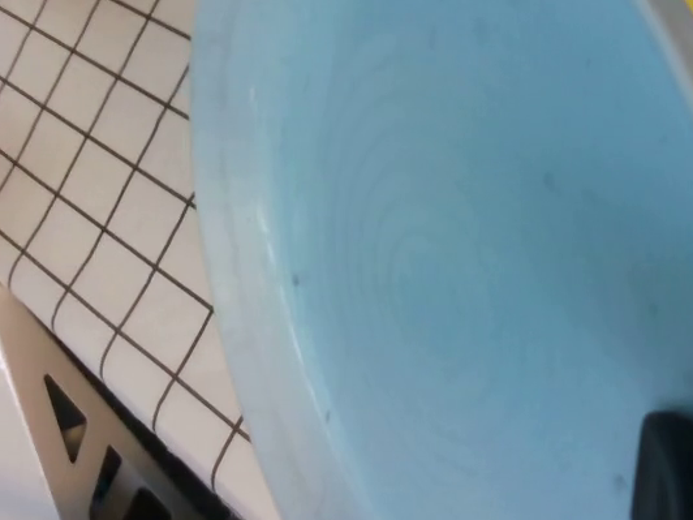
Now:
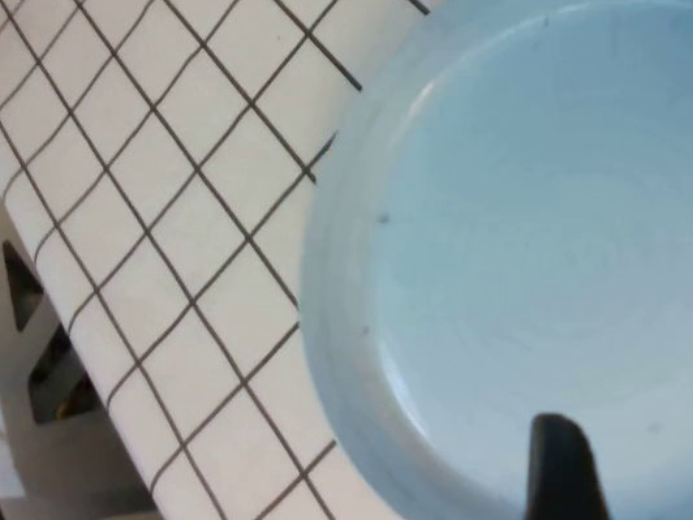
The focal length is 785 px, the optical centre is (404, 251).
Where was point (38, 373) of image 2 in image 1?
[97, 495]
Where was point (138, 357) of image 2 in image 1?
[237, 422]
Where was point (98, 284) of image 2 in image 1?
[177, 370]
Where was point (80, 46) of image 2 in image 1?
[108, 167]
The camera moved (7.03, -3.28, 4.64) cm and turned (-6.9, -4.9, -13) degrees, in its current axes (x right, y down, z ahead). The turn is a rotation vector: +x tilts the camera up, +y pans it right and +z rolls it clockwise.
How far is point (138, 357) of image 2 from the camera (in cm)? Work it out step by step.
In image 1: (237, 422)
Lens distortion: small
Corrected for the turn = (237, 422) rotated by (6.9, 4.9, 13) degrees = (285, 291)
Disparity in x = 285 - 138 = 147 px
Pixels from centre = 285 - 404 = -119 px
Depth = (focal length * move right - pixels from centre * move ahead) / disparity = (785 * 7.03 - (-119) * 4.64) / 147 = (5518.55 - (-552.16)) / 147 = 6070.71 / 147 = 41.3 cm
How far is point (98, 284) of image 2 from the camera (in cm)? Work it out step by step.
In image 1: (177, 370)
Lens distortion: small
Corrected for the turn = (177, 370) rotated by (6.9, 4.9, 13) degrees = (239, 229)
Disparity in x = 239 - 98 = 141 px
Pixels from centre = 239 - 404 = -165 px
Depth = (focal length * move right - pixels from centre * move ahead) / disparity = (785 * 7.03 - (-165) * 4.64) / 141 = (5518.55 - (-765.6)) / 141 = 6284.15 / 141 = 44.6 cm
